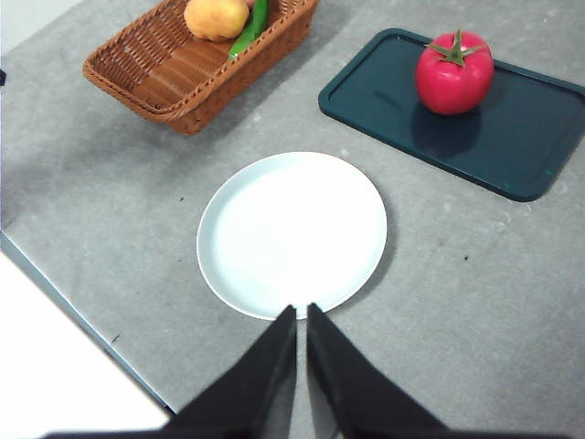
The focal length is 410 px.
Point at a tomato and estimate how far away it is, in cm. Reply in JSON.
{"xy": [454, 74], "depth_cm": 39.9}
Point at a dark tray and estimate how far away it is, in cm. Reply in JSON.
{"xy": [512, 155], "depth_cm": 40.8}
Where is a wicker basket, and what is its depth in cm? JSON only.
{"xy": [156, 82], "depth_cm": 57.0}
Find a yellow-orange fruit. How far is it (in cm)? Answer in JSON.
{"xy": [217, 16], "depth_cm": 52.2}
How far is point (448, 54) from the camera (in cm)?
40.5
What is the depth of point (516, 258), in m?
0.36
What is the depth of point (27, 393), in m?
0.38
